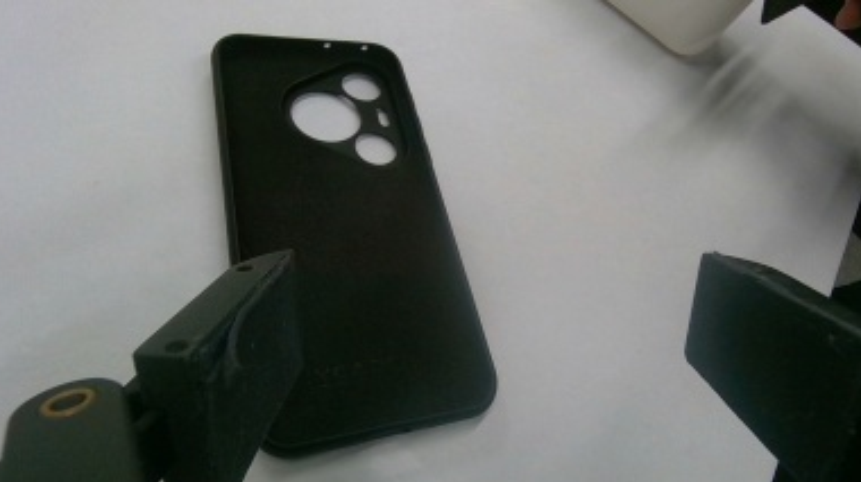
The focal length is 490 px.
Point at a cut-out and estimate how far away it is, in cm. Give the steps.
Location: (325, 116)
Endpoints: (293, 117), (359, 117)
Apparent size = 359 − 293 = 66 px
Real size ≈ 2.8 cm
Depth = focal length × real size ÷ apparent size = 490 × 2.8 ÷ 66 = 20.8 cm
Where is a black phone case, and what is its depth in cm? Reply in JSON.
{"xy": [395, 379], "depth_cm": 15.9}
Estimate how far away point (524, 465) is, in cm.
16.4
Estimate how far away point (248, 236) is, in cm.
16.9
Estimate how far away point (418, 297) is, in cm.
17.7
